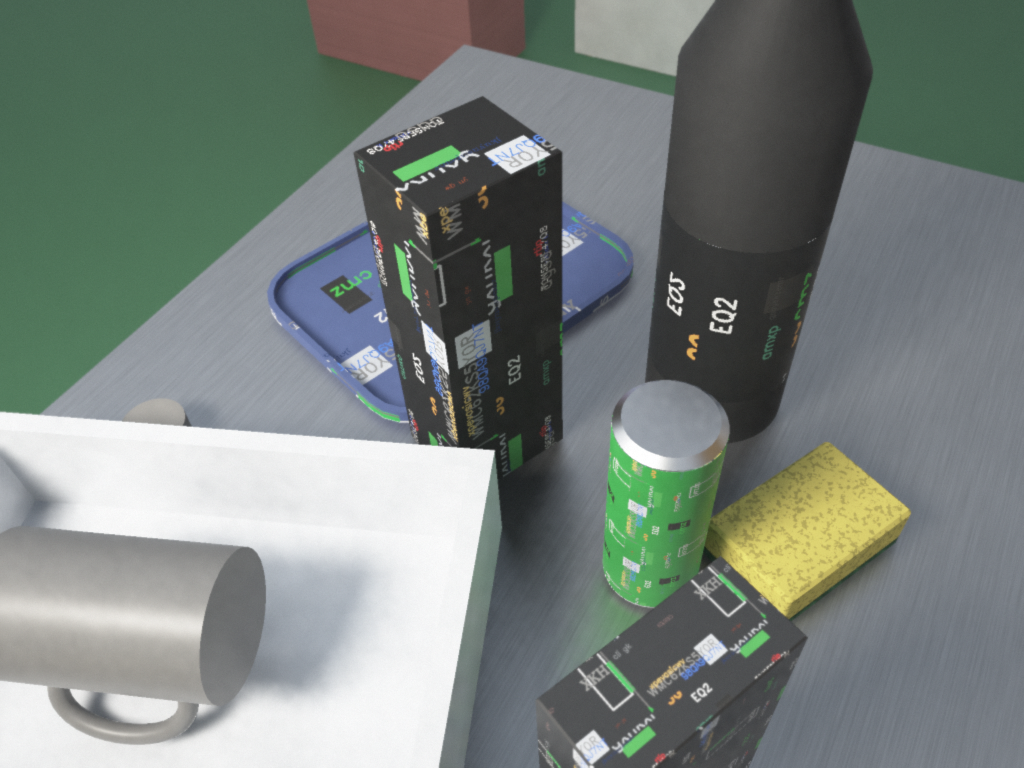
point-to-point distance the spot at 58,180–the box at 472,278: 70.7 inches.
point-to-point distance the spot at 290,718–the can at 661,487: 8.8 inches.
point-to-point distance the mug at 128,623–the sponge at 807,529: 13.3 inches.
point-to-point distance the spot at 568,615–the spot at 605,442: 4.8 inches.
